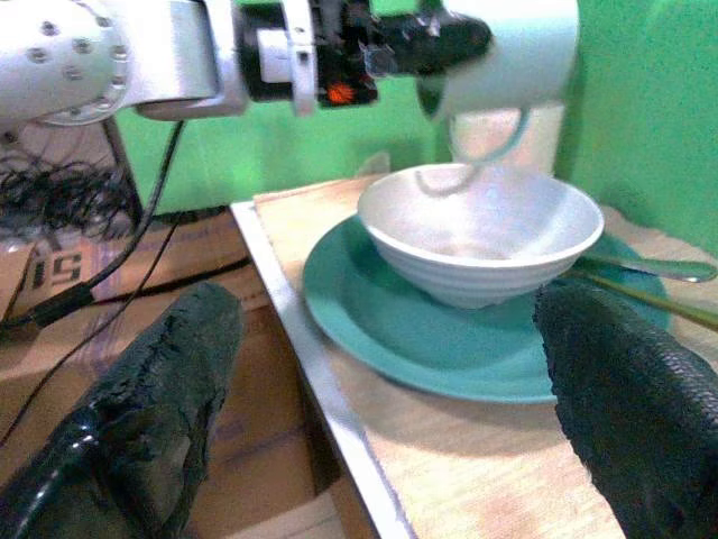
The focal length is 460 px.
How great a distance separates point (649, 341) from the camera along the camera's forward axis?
0.069 meters

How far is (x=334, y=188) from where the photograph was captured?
19.61 inches

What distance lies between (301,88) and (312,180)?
29.3cm

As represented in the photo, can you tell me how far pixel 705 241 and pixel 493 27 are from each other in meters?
0.258

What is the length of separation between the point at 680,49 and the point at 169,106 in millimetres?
372

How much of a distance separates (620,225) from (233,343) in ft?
1.312

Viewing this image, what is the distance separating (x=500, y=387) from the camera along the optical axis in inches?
8.84

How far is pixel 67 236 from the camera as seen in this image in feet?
3.389

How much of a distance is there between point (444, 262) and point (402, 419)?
8.7 cm

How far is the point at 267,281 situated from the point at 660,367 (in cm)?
32.3

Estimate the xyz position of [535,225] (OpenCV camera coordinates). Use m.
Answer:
(0.127, -0.031, 0.319)

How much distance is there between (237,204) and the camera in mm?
499

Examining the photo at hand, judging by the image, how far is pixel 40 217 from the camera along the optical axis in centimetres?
104.2

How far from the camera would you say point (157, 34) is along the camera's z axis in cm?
19.5

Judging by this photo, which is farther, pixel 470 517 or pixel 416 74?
pixel 416 74

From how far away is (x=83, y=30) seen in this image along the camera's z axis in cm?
17.9

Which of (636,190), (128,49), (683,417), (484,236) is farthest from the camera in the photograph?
(636,190)

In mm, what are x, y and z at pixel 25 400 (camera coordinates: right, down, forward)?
(-410, 162, 566)

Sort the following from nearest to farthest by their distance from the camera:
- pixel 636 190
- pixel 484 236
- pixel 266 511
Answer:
pixel 484 236 → pixel 636 190 → pixel 266 511

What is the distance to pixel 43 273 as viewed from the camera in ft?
2.471

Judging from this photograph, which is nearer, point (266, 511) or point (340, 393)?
point (340, 393)

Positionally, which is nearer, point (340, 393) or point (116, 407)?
point (116, 407)

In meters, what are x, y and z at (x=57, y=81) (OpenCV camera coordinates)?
(-0.120, -0.076, 0.182)
